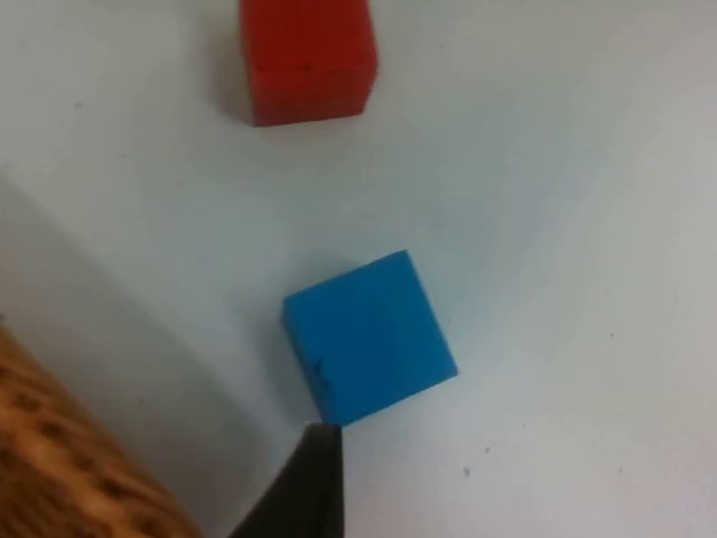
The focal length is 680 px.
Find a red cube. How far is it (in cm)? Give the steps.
Position in the image: (308, 57)
Edges: (245, 63), (376, 63)
Apparent size = 376 - 245 = 131 px
Actual size ≈ 4.9 cm
Depth = focal length · actual size / apparent size = 680 · 4.9 / 131 = 25.4 cm
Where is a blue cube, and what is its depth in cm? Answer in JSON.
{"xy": [369, 337], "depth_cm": 24.2}
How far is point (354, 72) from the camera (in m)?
0.266
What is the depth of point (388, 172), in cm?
30.2
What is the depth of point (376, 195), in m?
0.300
